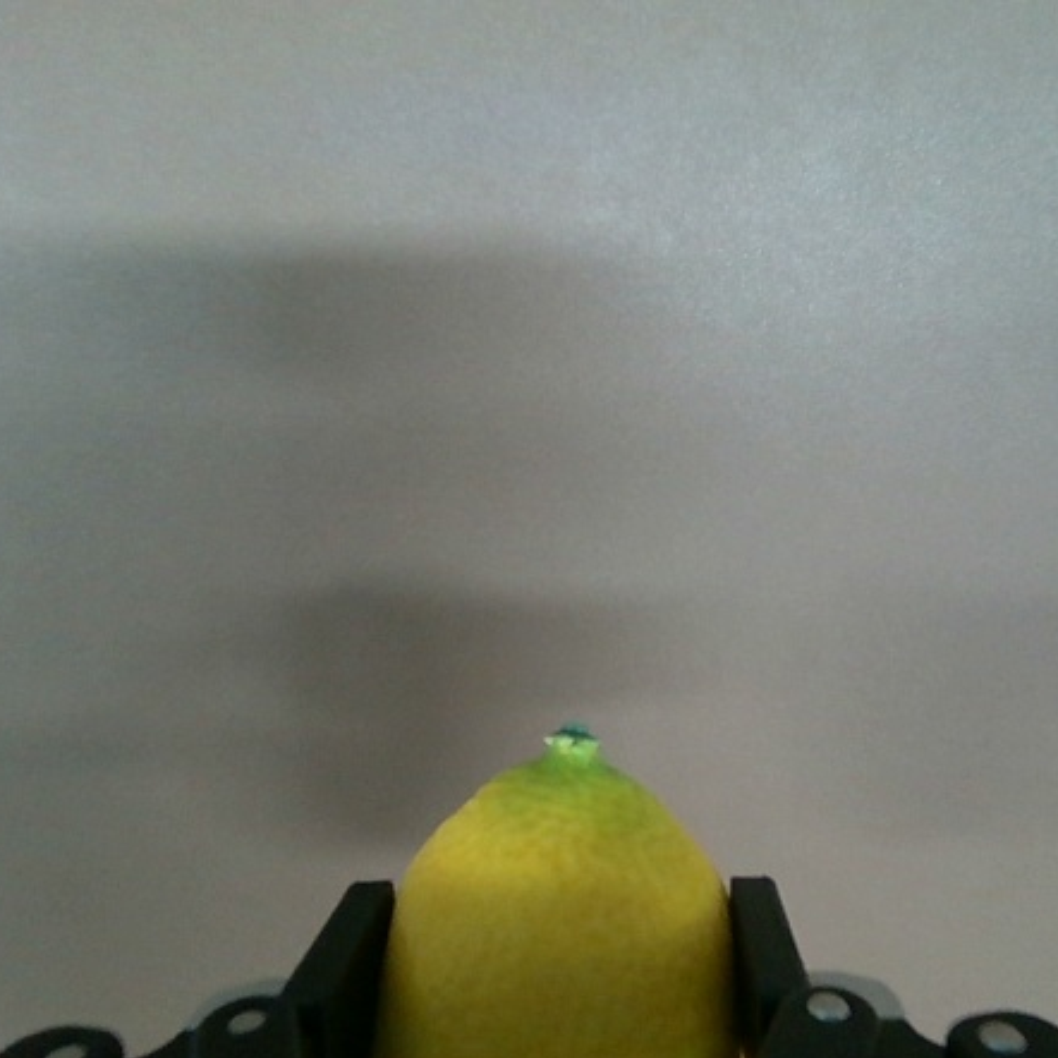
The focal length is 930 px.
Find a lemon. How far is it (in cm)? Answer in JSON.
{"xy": [556, 968], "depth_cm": 12.5}
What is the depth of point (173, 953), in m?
0.30
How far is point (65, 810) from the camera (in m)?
0.29
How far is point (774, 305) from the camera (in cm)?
24.8
